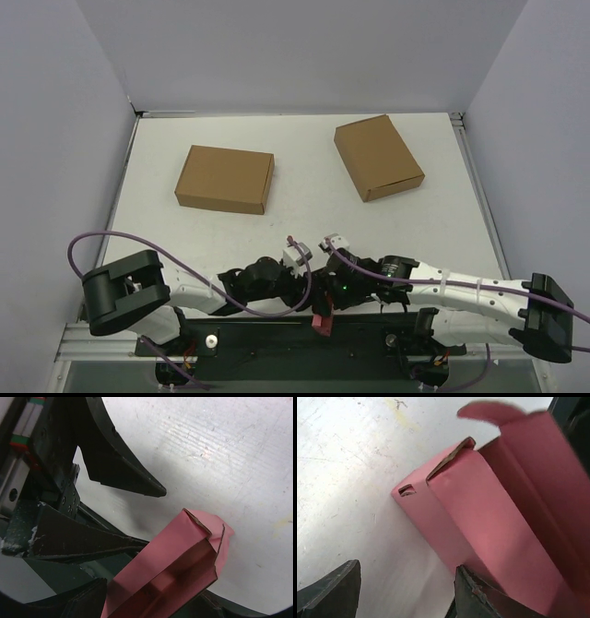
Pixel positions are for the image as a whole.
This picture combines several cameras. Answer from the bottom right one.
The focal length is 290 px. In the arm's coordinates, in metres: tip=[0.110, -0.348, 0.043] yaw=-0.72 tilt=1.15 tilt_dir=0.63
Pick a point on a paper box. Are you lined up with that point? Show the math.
Paper box: pixel (526, 540)
Where the gripper would land, going straight down: (388, 572)
Offset right in the image ~ 0.030 m
Offset up in the image ~ 0.009 m
Image right, in the arm's axes = (cos(yaw), sin(yaw)) = (cos(-0.72), sin(-0.72)) = (0.752, -0.659)
Image up, in the arm's axes = (-sin(yaw), cos(yaw)) = (0.659, 0.752)
Move = offset right * image right + offset up * image up = 0.030 * (0.752, -0.659) + 0.009 * (0.659, 0.752) = (0.028, -0.013) m
Target = tip + move = (0.110, -0.348) + (0.028, -0.013) = (0.138, -0.361) m
Distance to move = sqrt(0.028**2 + (-0.013)**2) = 0.031 m
Lined up (within 0.02 m)? 0.031 >= 0.02, so no
